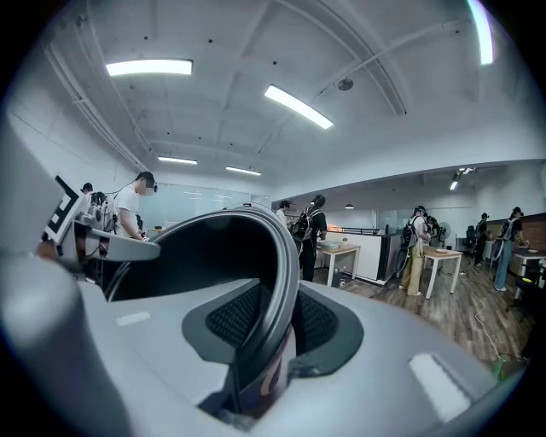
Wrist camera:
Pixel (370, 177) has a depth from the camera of 223cm.
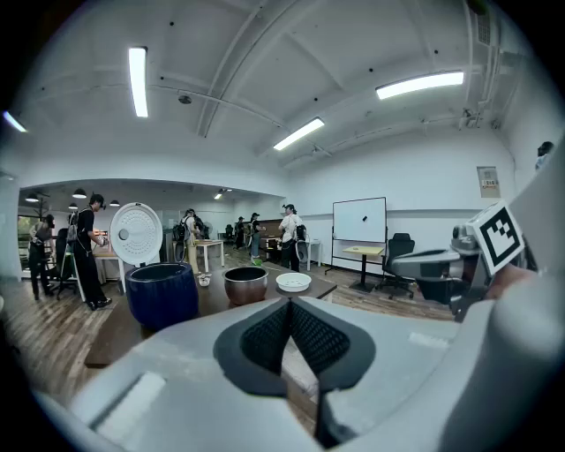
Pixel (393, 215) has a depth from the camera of 230cm.
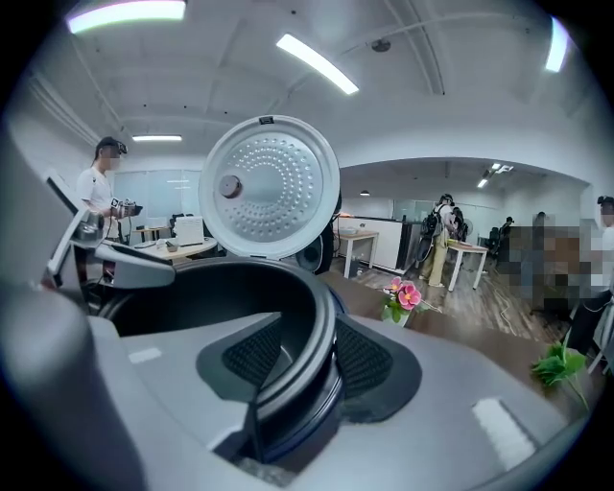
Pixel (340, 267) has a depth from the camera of 279cm.
